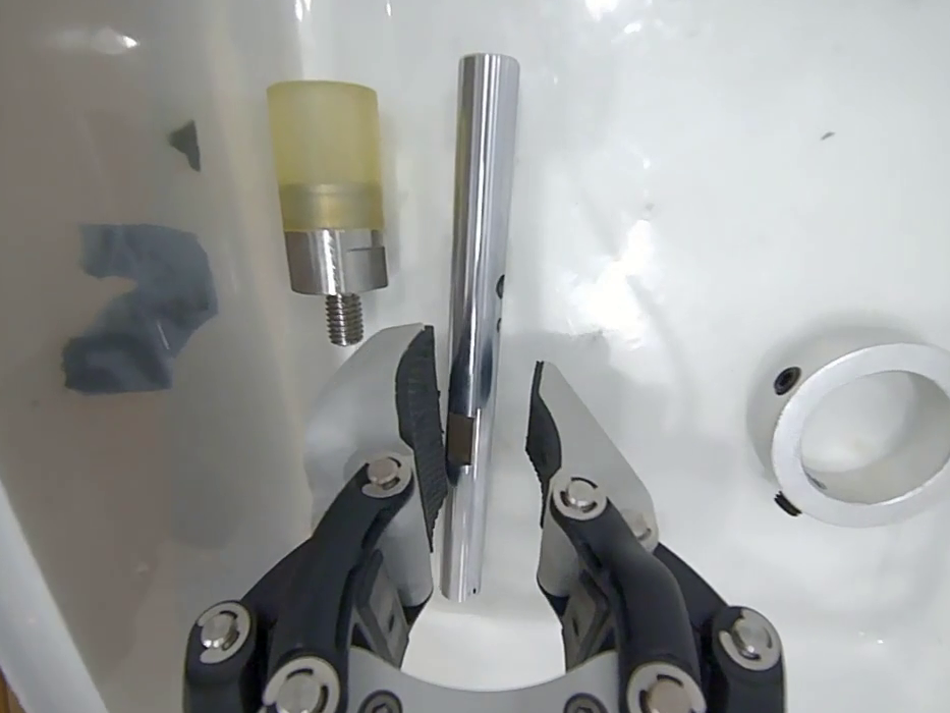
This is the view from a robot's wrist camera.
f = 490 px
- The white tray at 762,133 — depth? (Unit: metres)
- 0.110 metres.
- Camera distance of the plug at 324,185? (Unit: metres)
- 0.107 metres.
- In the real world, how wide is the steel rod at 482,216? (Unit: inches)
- 0.5 inches.
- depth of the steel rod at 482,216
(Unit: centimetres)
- 11.8 centimetres.
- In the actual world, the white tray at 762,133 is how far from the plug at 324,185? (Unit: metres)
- 0.101 metres.
